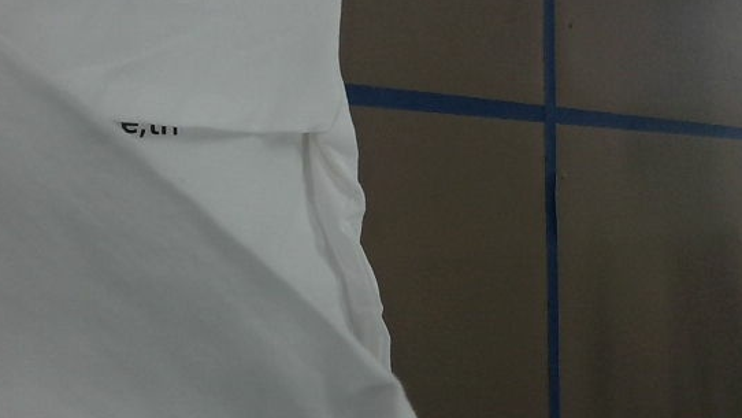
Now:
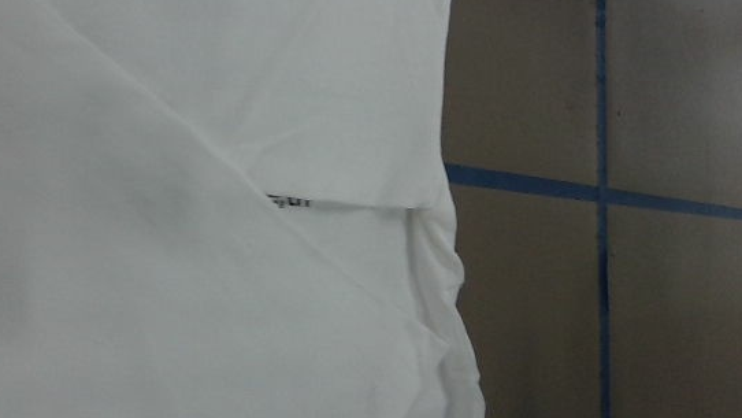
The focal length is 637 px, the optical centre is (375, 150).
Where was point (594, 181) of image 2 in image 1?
[540, 100]
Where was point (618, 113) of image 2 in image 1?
[567, 26]
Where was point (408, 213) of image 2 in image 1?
[304, 138]
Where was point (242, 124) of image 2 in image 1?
[85, 44]
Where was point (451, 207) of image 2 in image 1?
[350, 131]
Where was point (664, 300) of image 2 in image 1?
[625, 225]
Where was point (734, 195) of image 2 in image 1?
[712, 112]
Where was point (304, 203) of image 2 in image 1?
[171, 131]
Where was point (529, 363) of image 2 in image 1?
[460, 295]
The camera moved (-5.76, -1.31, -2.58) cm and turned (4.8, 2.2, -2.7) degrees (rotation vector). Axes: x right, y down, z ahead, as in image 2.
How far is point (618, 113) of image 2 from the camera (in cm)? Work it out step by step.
Same point in image 1: (567, 26)
Lens distortion: small
Corrected for the turn = (567, 26) rotated by (-4.8, -2.2, 2.7) degrees = (543, 90)
Disparity in x = 543 - 618 = -75 px
Pixels from centre = 543 - 375 = 168 px
Depth = (focal length × move right - pixels from centre × move ahead) / disparity = (637 × (-5.76) - 168 × (-2.58)) / (-75) = (-3669.12 - (-433.44)) / (-75) = -3235.68 / (-75) = 43.1 cm
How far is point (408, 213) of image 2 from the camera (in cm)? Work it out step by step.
Same point in image 1: (304, 138)
Lens distortion: small
Corrected for the turn = (304, 138) rotated by (-4.8, -2.2, 2.7) degrees = (278, 188)
Disparity in x = 278 - 408 = -130 px
Pixels from centre = 278 - 375 = -97 px
Depth = (focal length × move right - pixels from centre × move ahead) / disparity = (637 × (-5.76) - (-97) × (-2.58)) / (-130) = (-3669.12 - 250.26) / (-130) = -3919.38 / (-130) = 30.1 cm
